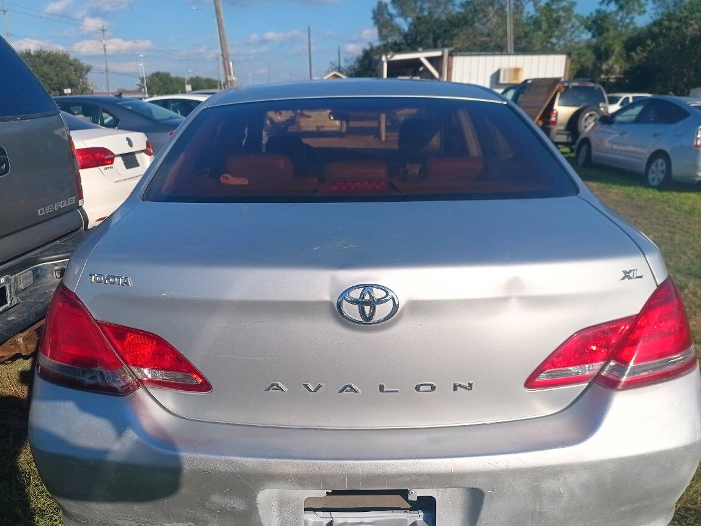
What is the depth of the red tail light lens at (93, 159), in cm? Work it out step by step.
Edge pixels: (77, 159), (115, 155)
Actual size ≈ 25.0 cm
Size in pixels = √((115 - 77)² + (159 - 155)²) = 38 px
Focal length ≈ 640 px
Depth = focal length · actual size / size in pixels = 640 · 25.0 / 38 = 421.1 cm
